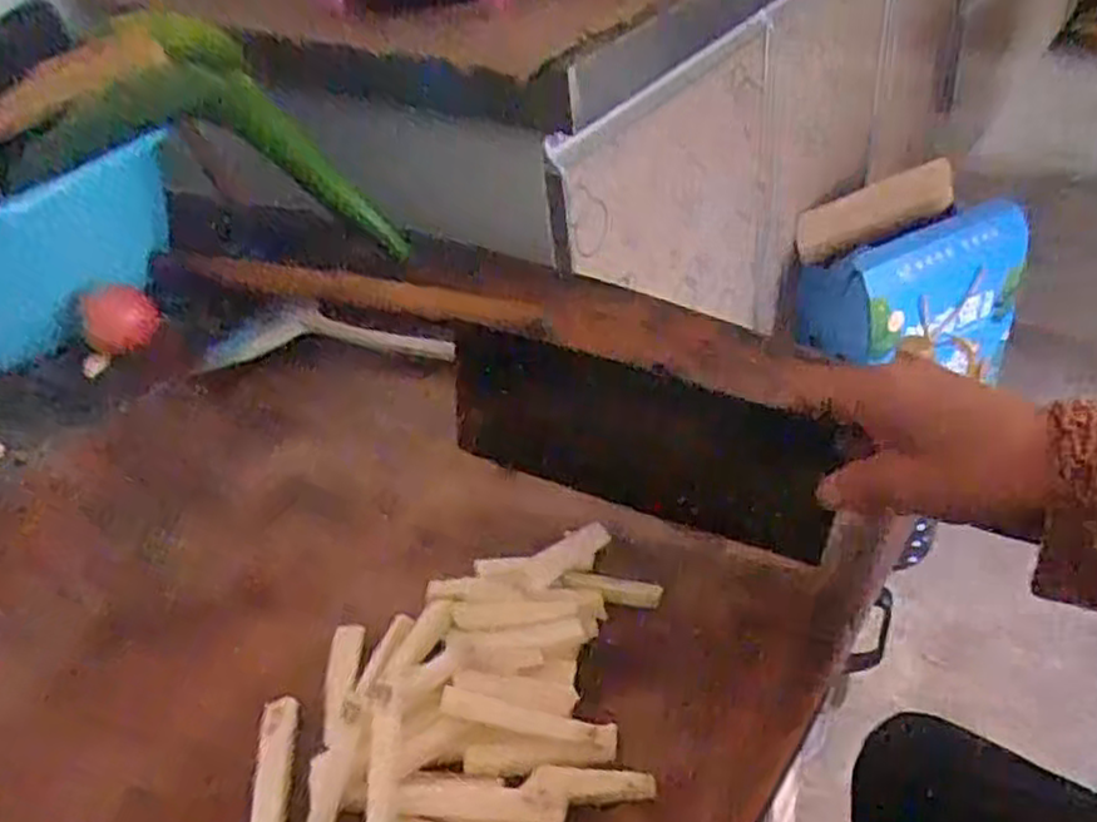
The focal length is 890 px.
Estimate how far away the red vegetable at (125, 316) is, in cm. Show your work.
Edge pixels: (81, 320), (161, 320)
True size ≈ 5.6 cm
Size in the image = 161 - 81 = 80 px
Distance from the camera = focal length · true size / size in the image = 890 · 5.6 / 80 = 62.3 cm
